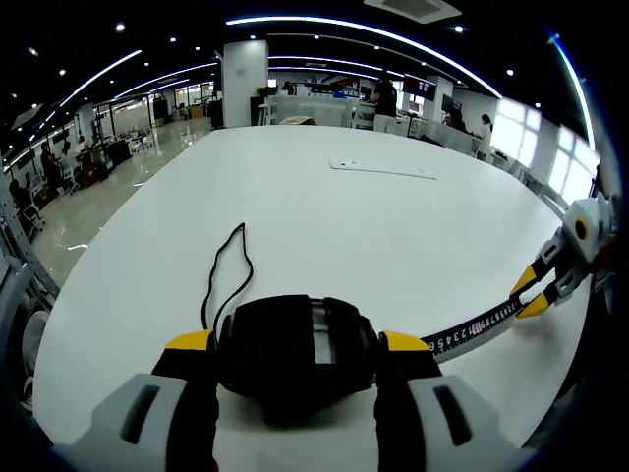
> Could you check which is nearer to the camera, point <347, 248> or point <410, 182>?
Point <347, 248>
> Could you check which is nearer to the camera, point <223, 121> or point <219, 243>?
Point <219, 243>
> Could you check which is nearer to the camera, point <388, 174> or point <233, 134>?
Point <388, 174>
